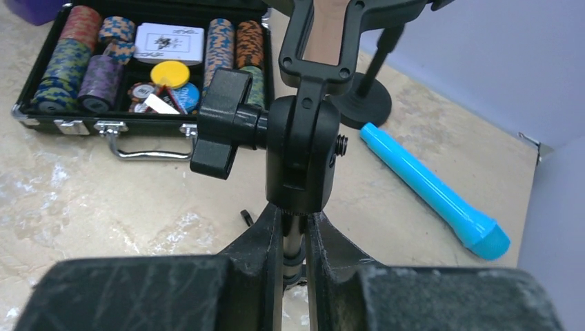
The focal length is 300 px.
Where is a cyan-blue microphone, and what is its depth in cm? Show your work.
Pixel: (431, 186)
Edge pixels: (360, 136), (504, 253)
Span in the image = sqrt((504 - 360)**2 + (253 - 136)**2) = 186 px
True span ~ 23.1 cm
Depth = focal length * true span / span in the image = 300 * 23.1 / 186 = 37.3 cm
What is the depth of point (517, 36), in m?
0.433
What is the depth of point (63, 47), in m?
0.371
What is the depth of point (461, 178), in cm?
44.5
